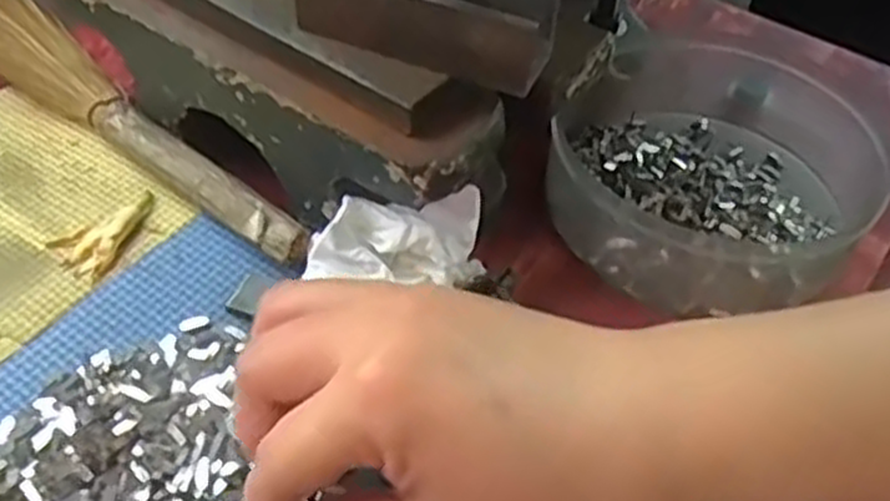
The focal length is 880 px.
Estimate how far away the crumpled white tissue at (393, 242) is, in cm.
33.3
